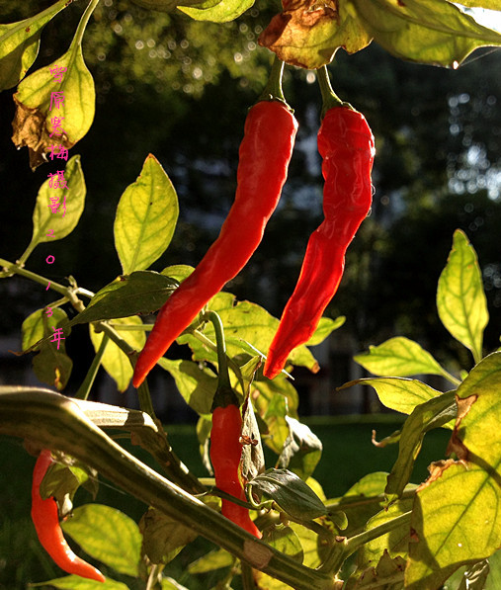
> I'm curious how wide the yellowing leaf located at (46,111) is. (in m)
~0.030 m
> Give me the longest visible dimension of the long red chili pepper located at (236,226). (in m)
~0.111 m
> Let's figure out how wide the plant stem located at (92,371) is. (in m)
~0.003 m
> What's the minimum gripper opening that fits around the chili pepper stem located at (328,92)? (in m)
~0.004 m
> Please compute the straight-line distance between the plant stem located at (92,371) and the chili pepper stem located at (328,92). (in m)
~0.138 m
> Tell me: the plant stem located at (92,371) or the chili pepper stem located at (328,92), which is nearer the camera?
the chili pepper stem
